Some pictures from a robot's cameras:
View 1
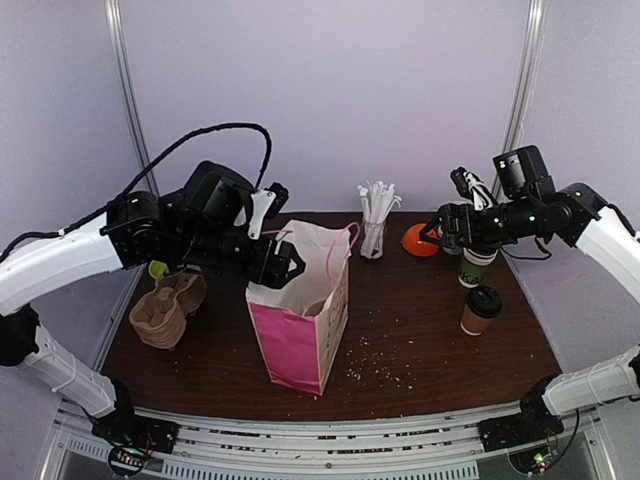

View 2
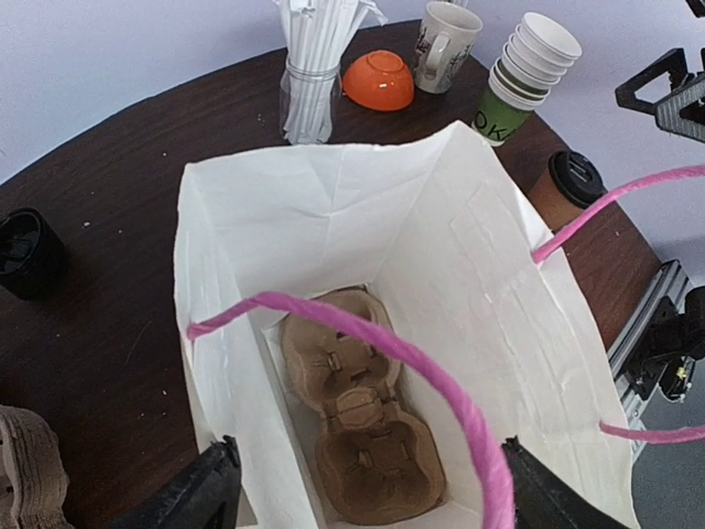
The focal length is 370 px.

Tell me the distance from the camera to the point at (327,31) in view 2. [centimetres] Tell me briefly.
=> Somewhere near 32.0 cm.
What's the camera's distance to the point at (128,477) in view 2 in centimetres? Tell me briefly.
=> Roughly 28.0 cm.
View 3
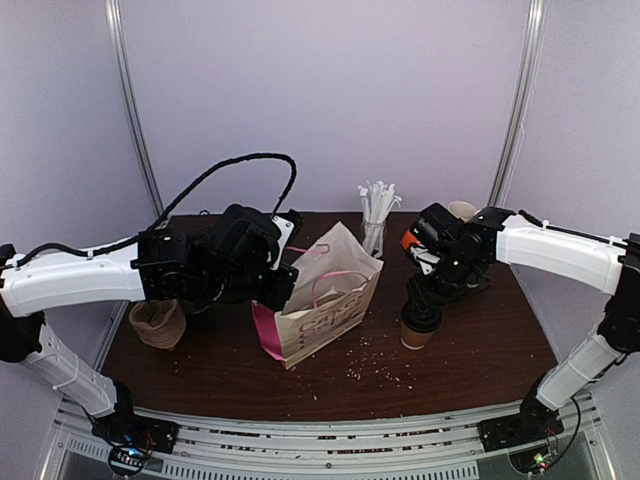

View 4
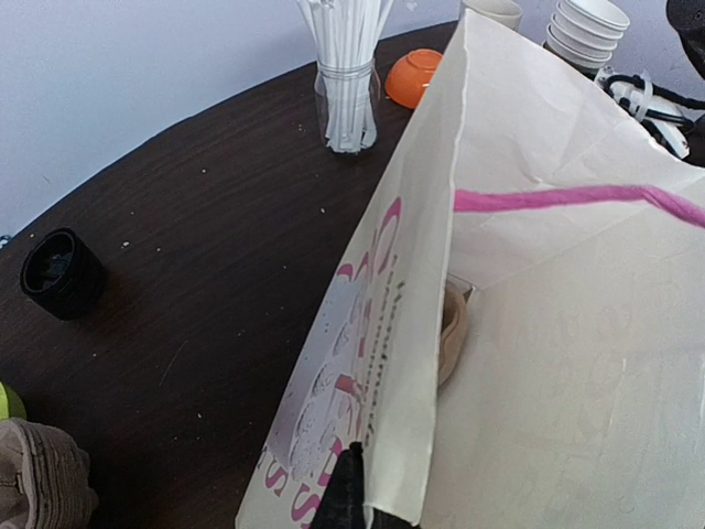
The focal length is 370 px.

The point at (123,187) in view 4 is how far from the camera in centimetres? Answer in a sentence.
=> It's about 43.8 cm away.
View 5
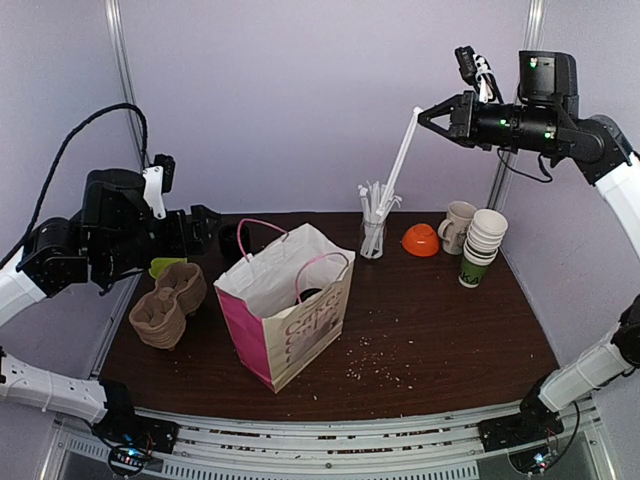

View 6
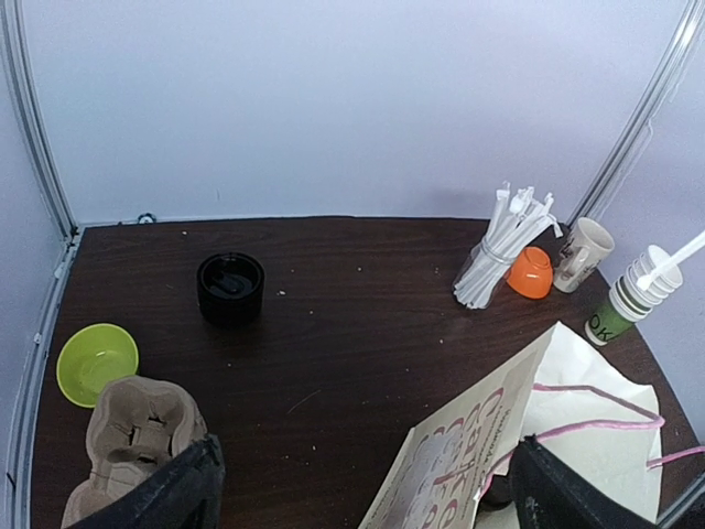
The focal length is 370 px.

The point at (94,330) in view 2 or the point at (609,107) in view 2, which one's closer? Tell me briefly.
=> The point at (94,330) in view 2, it seems.
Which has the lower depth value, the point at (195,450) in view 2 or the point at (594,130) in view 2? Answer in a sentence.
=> The point at (195,450) in view 2 is closest.
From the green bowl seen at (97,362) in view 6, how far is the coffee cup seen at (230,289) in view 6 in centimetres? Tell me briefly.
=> Roughly 20.8 cm in a straight line.
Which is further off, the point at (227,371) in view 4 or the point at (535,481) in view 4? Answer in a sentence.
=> That's the point at (227,371) in view 4.
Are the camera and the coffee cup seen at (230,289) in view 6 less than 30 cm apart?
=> no
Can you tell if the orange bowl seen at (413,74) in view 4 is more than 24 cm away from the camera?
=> yes
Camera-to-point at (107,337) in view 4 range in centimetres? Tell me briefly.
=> About 34.1 cm.
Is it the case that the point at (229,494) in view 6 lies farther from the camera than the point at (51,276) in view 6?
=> no
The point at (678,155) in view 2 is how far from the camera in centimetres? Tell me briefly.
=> Estimated at 45.1 cm.
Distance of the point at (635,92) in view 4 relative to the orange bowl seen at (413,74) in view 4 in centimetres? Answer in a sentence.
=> It's about 35.1 cm.
